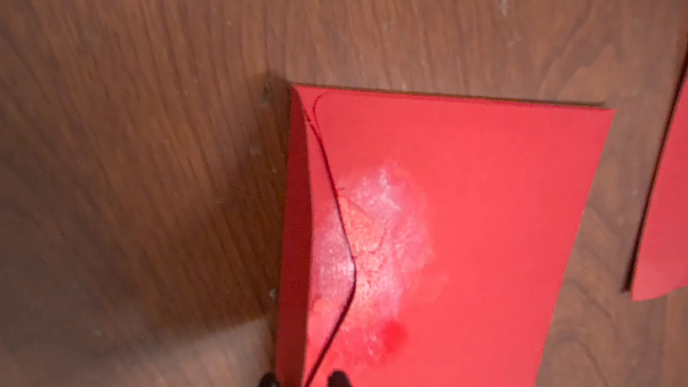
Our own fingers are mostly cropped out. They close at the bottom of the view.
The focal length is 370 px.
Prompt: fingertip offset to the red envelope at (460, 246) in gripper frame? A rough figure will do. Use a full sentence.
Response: The move that takes the tool tip to the red envelope at (460, 246), in its own frame, is 5 centimetres right, 1 centimetre up and 3 centimetres forward.

